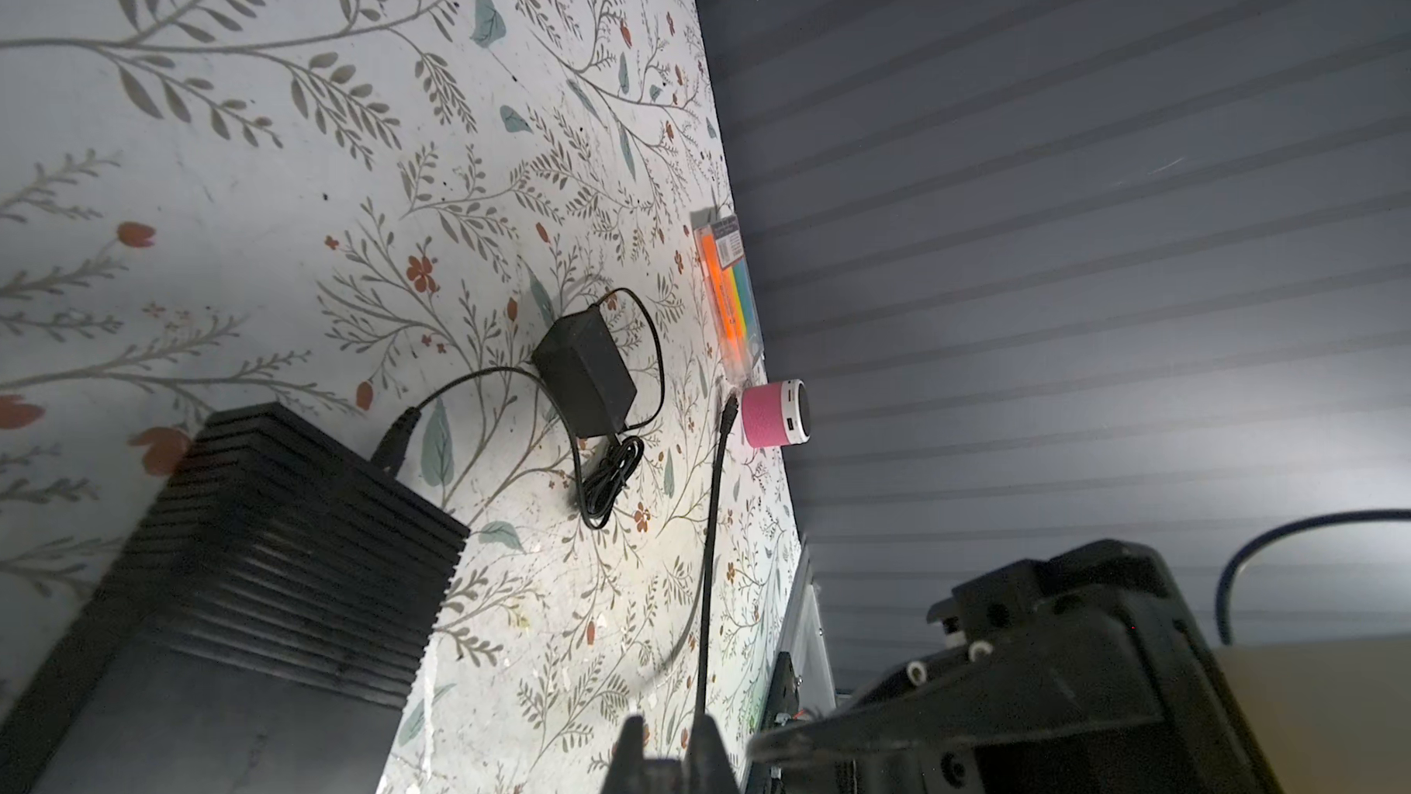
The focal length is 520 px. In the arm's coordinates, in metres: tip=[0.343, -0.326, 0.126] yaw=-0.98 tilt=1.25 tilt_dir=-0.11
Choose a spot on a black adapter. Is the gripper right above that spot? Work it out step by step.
Black adapter: at (581, 364)
Spot straight below the gripper: (361, 726)
Offset right in the image ≈ 0.078 m
Offset up in the image ≈ 0.131 m
Image right, in the arm's axes = (cos(yaw), sin(yaw)) = (cos(-0.98), sin(-0.98)) = (0.557, -0.830)
Image up, in the arm's axes = (-sin(yaw), cos(yaw)) = (0.830, 0.557)
Move = offset right * image right + offset up * image up = 0.078 * (0.557, -0.830) + 0.131 * (0.830, 0.557) = (0.152, 0.008) m
Goal = tip + move = (0.343, -0.326) + (0.152, 0.008) = (0.495, -0.318) m
Length of the move = sqrt(0.152^2 + 0.008^2) = 0.152 m
Lined up (within 0.02 m)? 0.152 >= 0.02, so no
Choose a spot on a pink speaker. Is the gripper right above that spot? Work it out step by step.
Pink speaker: at (777, 416)
Spot straight below the gripper: (361, 726)
Offset right in the image ≈ 0.381 m
Offset up in the image ≈ 0.219 m
Image right, in the arm's axes = (cos(yaw), sin(yaw)) = (cos(-0.98), sin(-0.98)) = (0.557, -0.830)
Image up, in the arm's axes = (-sin(yaw), cos(yaw)) = (0.830, 0.557)
Move = offset right * image right + offset up * image up = 0.381 * (0.557, -0.830) + 0.219 * (0.830, 0.557) = (0.394, -0.194) m
Goal = tip + move = (0.343, -0.326) + (0.394, -0.194) = (0.737, -0.520) m
Length of the move = sqrt(0.394^2 + (-0.194)^2) = 0.439 m
Lined up (within 0.02 m)? 0.439 >= 0.02, so no
